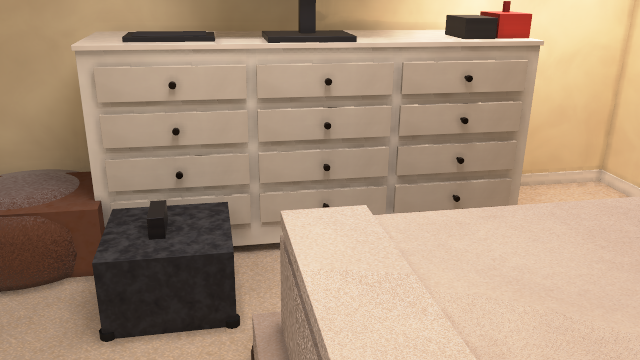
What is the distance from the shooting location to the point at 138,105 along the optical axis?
2.671 meters

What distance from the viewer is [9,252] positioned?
2.566m

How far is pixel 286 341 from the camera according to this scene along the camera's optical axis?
192.3cm

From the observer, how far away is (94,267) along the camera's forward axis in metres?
2.196

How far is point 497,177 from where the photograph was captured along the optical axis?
3196 millimetres

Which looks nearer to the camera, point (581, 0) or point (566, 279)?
point (566, 279)

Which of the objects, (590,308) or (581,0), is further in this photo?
(581,0)

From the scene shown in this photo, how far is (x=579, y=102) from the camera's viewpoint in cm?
396.8

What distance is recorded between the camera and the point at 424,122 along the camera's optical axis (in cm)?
296.2

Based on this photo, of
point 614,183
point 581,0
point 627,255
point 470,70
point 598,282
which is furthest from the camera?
point 614,183

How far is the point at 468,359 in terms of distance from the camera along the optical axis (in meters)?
1.162

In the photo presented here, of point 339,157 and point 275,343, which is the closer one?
point 275,343

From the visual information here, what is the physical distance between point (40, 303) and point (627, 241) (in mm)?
2421

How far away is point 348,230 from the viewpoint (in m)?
1.746

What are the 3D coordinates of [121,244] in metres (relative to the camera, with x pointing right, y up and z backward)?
(-0.830, -0.270, -2.339)

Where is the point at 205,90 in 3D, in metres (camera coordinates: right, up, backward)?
(-0.549, 0.429, -2.682)

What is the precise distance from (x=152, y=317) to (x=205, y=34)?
1.356 meters

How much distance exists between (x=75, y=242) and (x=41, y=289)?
0.871ft

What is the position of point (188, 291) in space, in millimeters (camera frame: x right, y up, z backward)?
(-544, -461, -2312)

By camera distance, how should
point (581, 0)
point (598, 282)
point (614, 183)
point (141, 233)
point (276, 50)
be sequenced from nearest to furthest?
point (598, 282), point (141, 233), point (276, 50), point (581, 0), point (614, 183)

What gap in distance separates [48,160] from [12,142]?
218mm

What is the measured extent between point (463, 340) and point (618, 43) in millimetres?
3378

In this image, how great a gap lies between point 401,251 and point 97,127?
66.67 inches
